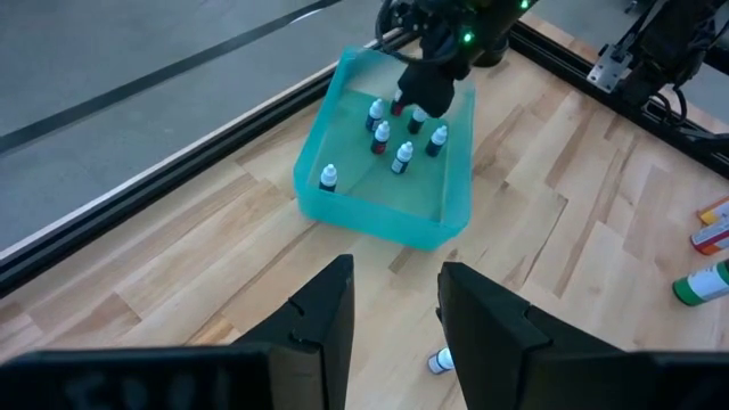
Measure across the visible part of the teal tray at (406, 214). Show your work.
True size ≈ 18.2 cm
Edge pixels: (313, 126), (470, 170)
Apparent size = √((470 − 313)² + (170 − 126)²) = 163 px
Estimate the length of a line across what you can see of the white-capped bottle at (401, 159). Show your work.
True size ≈ 3.9 cm
Edge pixels: (396, 173), (409, 141)
Apparent size = √((409 − 396)² + (173 − 141)²) = 35 px
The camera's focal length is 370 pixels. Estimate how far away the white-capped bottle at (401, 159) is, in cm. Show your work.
Depth = focal length × true size / apparent size = 370 × 3.9 / 35 = 41.2 cm
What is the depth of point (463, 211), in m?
0.381
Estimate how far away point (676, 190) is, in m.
0.500
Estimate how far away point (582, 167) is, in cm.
48.9
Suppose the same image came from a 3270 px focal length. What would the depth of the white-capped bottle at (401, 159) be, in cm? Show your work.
Depth = focal length × true size / apparent size = 3270 × 3.9 / 35 = 364.4 cm
